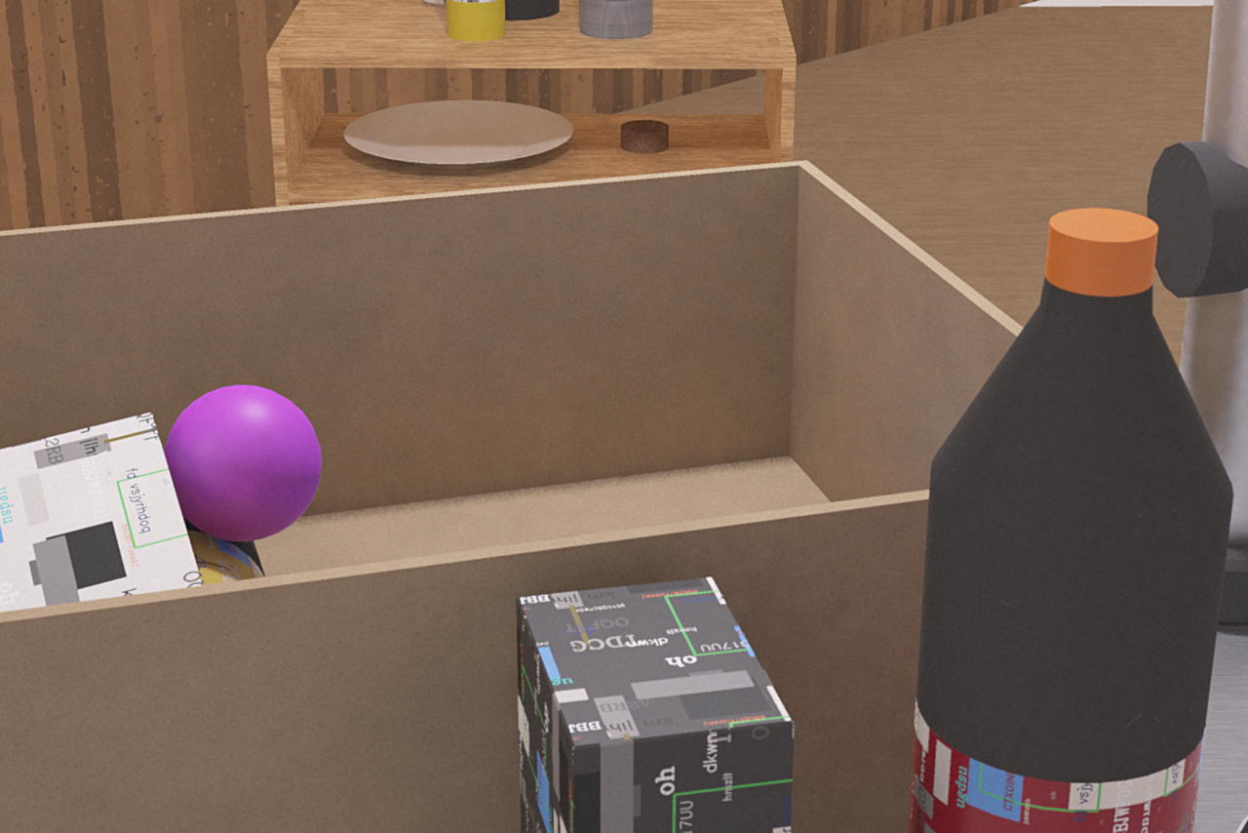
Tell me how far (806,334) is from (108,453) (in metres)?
0.415

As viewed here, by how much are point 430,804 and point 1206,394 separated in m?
0.449

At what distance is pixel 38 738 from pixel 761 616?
25.0 cm

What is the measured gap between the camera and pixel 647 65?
219.7 cm

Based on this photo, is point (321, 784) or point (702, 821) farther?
point (321, 784)

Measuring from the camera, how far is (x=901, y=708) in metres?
0.815

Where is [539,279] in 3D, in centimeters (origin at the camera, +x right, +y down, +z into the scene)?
(-4.4, -7.1, 113.7)

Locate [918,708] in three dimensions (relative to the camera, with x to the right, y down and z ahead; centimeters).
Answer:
(9.1, 9.0, 67.9)

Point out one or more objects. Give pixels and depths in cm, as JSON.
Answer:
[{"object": "bottle", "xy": [1072, 567], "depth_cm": 61.5}]

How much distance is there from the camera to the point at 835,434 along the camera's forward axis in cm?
114.9

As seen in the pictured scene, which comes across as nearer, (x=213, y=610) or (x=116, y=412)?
(x=213, y=610)

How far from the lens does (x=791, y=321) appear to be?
1189mm

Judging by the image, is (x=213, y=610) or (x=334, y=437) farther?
(x=334, y=437)

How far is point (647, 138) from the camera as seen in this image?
2363mm

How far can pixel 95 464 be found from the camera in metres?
0.896

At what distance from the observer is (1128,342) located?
616mm

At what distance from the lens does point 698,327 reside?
1174 millimetres

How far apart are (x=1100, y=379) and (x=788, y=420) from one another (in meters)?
0.600
